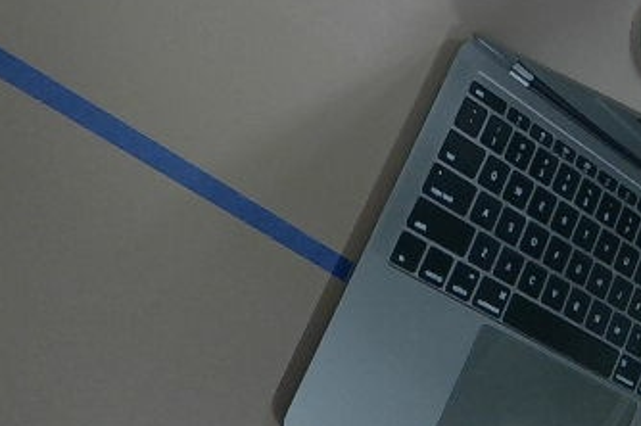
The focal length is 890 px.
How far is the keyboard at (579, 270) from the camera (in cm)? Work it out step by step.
Physical span ≈ 10.3 cm
Edges: (542, 343), (625, 183)
Span in the image = √((625 - 542)² + (343 - 183)²) = 180 px
Distance = focal length × physical span / span in the image = 890 × 10.3 / 180 = 50.9 cm
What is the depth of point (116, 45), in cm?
36.5
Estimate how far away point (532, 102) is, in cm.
47.5
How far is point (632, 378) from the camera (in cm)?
52.7
